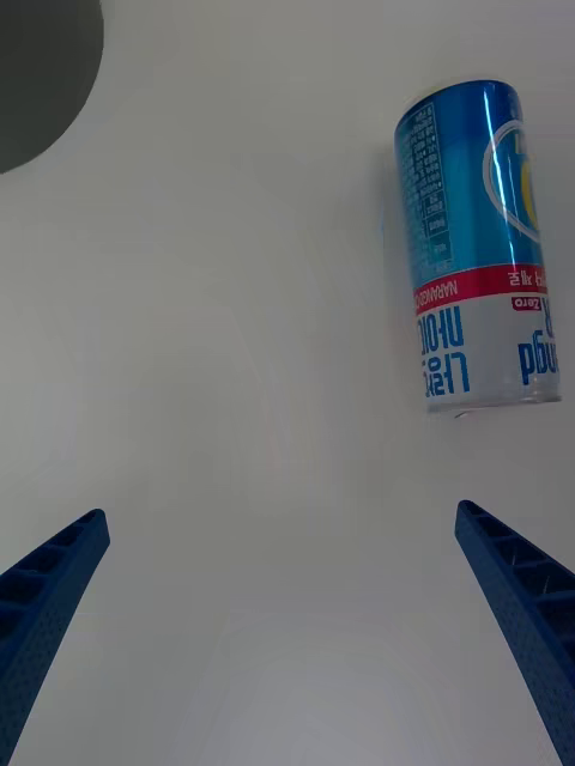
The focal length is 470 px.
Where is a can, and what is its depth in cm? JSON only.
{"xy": [480, 247], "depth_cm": 17.9}
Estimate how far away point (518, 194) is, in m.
0.181
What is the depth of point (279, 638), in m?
0.220
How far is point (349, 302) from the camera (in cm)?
23.5
